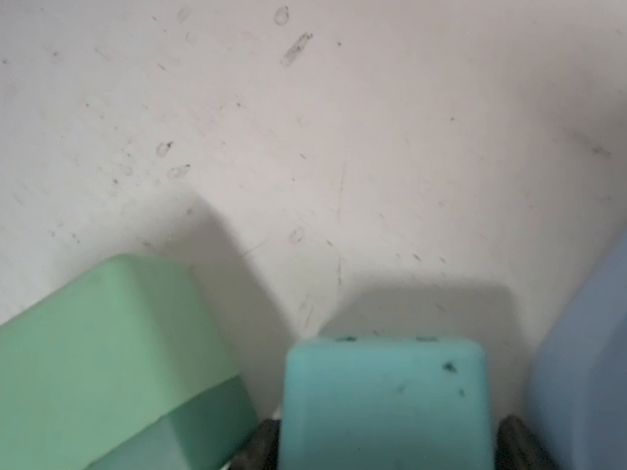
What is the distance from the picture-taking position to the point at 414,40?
0.353ft

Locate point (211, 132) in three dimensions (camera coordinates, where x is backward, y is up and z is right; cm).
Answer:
(-11.6, 2.7, -2.6)

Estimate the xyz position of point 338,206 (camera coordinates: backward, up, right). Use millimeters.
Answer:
(-107, 7, 7)

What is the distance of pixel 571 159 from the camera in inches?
3.76

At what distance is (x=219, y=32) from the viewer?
0.392 ft

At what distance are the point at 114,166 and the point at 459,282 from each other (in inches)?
3.81

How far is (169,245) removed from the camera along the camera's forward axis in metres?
0.12

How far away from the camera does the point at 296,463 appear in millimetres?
78

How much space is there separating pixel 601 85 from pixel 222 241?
0.359 feet

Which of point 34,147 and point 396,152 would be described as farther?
point 34,147

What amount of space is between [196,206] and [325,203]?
0.113 ft

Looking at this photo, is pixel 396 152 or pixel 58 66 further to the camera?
pixel 58 66

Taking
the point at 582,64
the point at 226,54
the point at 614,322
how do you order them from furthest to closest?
the point at 226,54 → the point at 582,64 → the point at 614,322

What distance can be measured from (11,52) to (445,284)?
0.14 meters

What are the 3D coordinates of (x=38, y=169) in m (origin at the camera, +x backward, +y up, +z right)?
(-0.126, 0.018, -0.072)

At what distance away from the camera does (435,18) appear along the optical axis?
10.7 cm

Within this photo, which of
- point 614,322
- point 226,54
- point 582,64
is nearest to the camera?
point 614,322

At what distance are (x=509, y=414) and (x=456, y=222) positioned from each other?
0.05 meters

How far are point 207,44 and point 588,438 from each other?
12.6 cm

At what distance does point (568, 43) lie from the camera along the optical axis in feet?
0.32

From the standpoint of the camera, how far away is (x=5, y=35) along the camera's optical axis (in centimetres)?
13.3

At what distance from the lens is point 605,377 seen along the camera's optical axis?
0.06 m

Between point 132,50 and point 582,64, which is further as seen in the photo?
point 132,50
